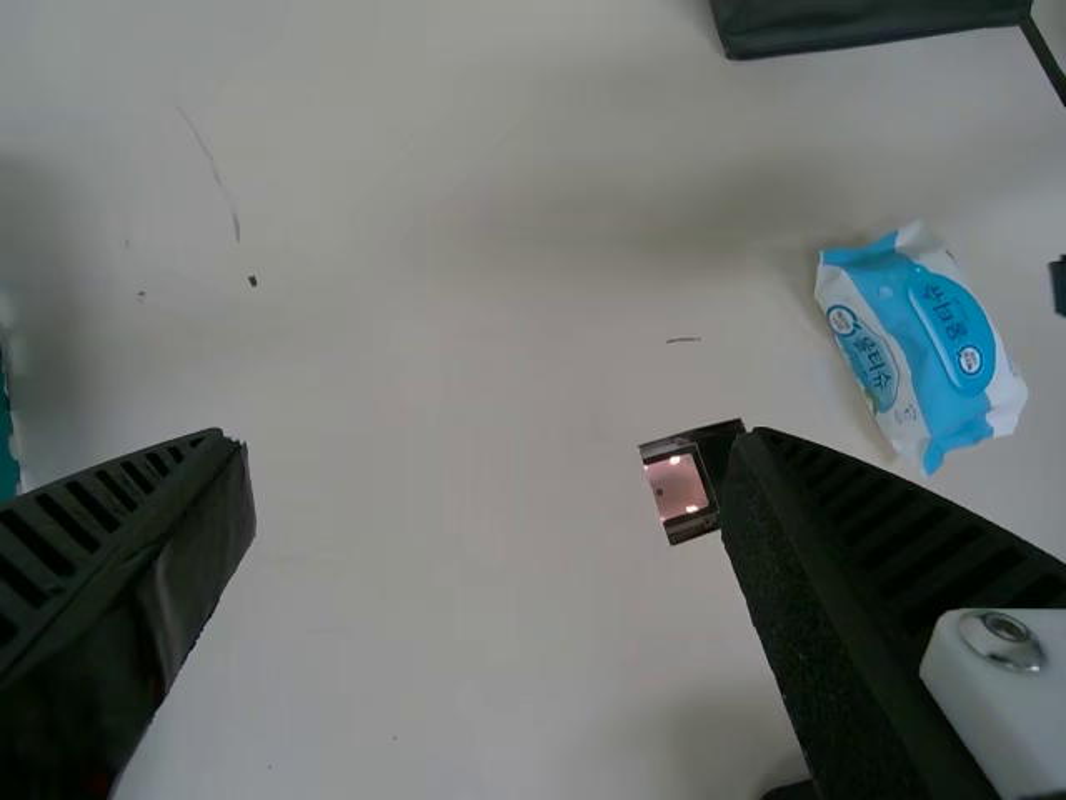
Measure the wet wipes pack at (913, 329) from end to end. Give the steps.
Physical size ~ 13.4 cm
Opposite edges: (870, 245), (972, 444)
Apparent size = sqrt((972 - 870)**2 + (444 - 245)**2) = 224 px
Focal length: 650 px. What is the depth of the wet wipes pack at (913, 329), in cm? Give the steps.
Depth = focal length * physical size / apparent size = 650 * 13.4 / 224 = 38.9 cm
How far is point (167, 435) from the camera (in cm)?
33.7
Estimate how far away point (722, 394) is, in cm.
40.1
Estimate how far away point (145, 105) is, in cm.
38.1
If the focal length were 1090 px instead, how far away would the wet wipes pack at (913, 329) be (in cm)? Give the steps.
Depth = focal length * physical size / apparent size = 1090 * 13.4 / 224 = 65.2 cm
